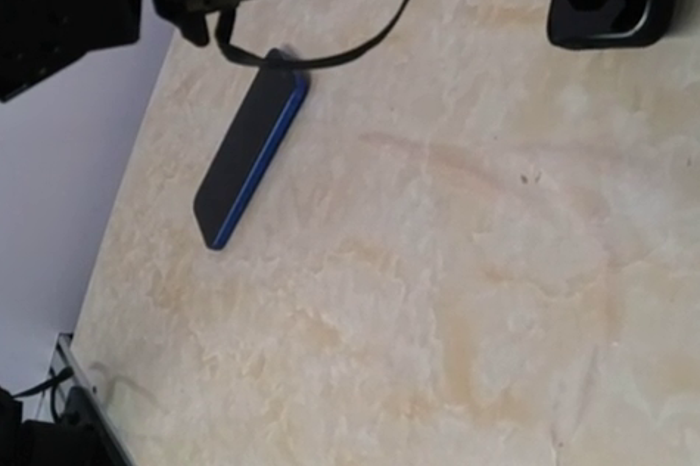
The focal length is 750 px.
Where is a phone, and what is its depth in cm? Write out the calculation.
Pixel: (277, 93)
Edges: (204, 239), (288, 71)
Apparent span = √((288 - 204)² + (239 - 71)²) = 188 px
Real span ≈ 14.1 cm
Distance = focal length × real span / apparent span = 750 × 14.1 / 188 = 56.2 cm
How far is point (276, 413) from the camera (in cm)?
43.0
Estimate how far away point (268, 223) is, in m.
0.500
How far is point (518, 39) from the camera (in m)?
0.362
